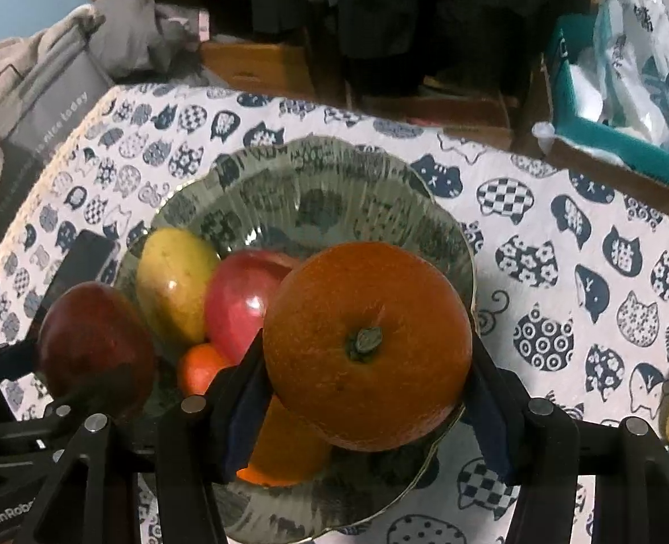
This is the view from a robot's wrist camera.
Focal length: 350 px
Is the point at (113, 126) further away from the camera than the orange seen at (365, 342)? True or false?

true

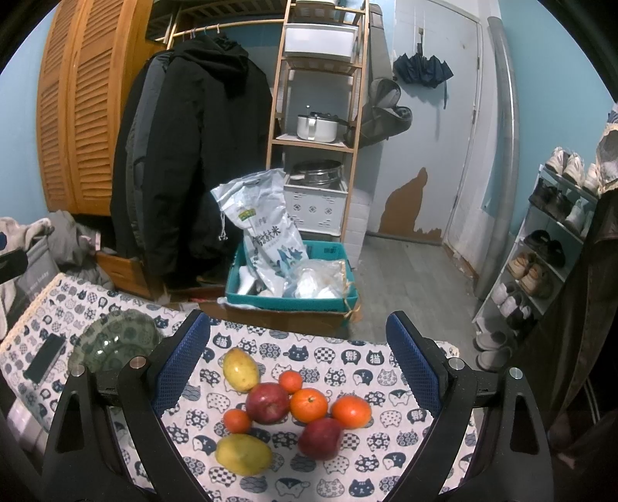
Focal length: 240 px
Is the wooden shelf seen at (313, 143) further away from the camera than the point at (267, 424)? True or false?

true

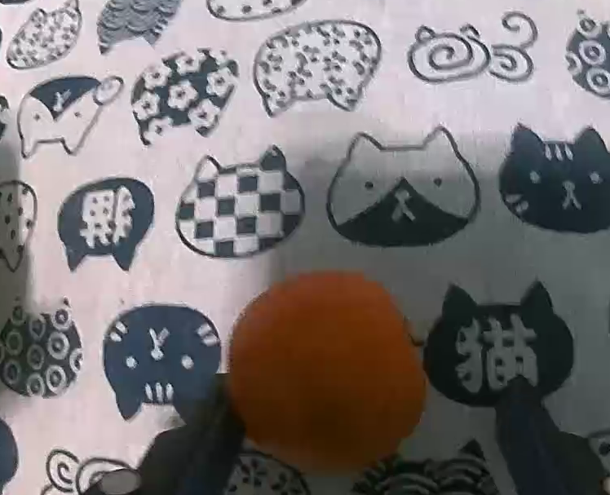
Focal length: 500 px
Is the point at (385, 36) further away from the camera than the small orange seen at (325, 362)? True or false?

true

